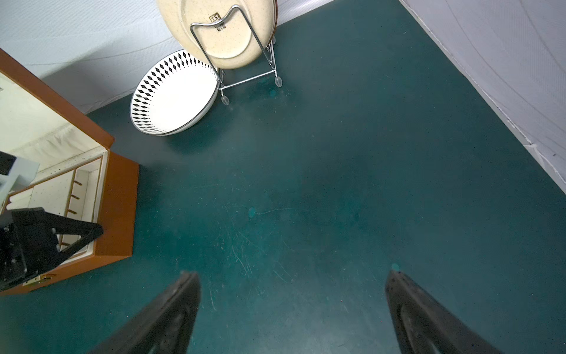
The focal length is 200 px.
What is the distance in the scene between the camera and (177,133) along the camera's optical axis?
1.390 feet

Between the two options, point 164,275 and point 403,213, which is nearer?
point 403,213

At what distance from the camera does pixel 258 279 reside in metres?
0.280

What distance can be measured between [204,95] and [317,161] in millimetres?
298

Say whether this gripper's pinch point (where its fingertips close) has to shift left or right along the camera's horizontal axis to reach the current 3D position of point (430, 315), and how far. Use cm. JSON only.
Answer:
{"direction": "right", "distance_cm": 4.7}

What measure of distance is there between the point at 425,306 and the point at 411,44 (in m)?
0.446

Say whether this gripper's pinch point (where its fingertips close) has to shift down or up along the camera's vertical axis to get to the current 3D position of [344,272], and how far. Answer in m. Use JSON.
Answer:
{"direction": "down", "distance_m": 0.072}

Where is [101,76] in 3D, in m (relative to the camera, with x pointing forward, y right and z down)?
(0.495, -0.473, -0.223)

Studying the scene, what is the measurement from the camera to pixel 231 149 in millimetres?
375

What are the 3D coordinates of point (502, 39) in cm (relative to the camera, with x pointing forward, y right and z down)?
(28.7, 30.9, -18.0)

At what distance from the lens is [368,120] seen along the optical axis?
33.5 centimetres

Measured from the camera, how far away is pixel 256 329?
258 mm

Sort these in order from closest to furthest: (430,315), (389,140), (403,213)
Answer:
(430,315) < (403,213) < (389,140)

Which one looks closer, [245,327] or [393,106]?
[245,327]

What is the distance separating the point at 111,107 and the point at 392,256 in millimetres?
700

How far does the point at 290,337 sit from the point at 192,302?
0.212 metres

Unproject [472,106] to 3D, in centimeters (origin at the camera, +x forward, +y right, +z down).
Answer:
(30.7, 28.2, -9.4)

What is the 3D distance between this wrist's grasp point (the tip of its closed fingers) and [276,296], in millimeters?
203

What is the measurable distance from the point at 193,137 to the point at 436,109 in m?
0.443

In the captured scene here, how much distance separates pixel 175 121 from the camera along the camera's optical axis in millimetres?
427

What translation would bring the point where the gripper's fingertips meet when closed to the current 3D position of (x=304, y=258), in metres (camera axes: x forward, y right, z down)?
(0.182, 0.020, 0.062)

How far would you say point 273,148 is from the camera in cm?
35.6

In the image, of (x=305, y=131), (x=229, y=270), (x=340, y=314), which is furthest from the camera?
(x=305, y=131)

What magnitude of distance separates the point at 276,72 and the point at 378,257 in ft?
1.225

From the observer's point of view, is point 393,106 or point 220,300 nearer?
point 220,300

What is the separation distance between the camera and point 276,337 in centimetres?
25.0

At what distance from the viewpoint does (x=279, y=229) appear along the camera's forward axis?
0.300 m
